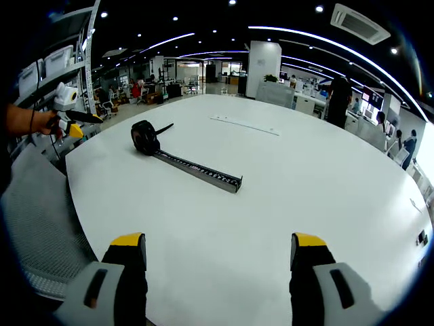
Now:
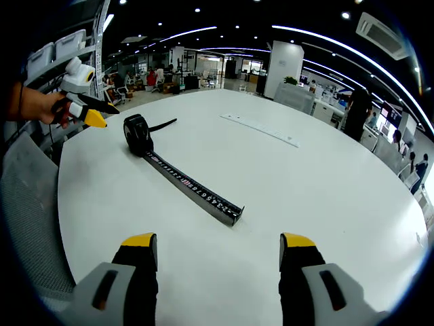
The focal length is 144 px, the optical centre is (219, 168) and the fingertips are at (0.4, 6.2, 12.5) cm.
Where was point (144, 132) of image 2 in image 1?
[152, 134]
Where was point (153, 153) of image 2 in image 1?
[161, 151]
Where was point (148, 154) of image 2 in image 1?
[157, 152]
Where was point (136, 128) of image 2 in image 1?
[146, 131]
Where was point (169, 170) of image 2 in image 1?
[179, 161]
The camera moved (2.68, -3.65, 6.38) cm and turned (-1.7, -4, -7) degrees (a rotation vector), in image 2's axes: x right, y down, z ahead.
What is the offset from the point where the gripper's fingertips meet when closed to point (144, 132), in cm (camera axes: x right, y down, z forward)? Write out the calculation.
In image 1: (152, 134)
Lens distortion: too large to triangulate
Depth by eye ~ 27.1 cm
Right of the camera ~ -15.9 cm
Down from the camera ~ -7.7 cm
Offset = (right, down, depth) - fingertips = (-15.9, -7.7, 27.1) - (0.4, 6.2, 12.5) = (-16.3, -13.9, 14.6) cm
Is that point where the fingertips would close? no
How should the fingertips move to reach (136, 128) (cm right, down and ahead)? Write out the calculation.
In image 1: (146, 131)
Lens distortion: too large to triangulate
Depth by eye ~ 25.6 cm
Right of the camera ~ -17.2 cm
Down from the camera ~ -8.5 cm
Offset = (right, down, depth) - fingertips = (-17.2, -8.5, 25.6) - (0.4, 6.2, 12.5) = (-17.6, -14.7, 13.1) cm
Is that point where the fingertips would close? no
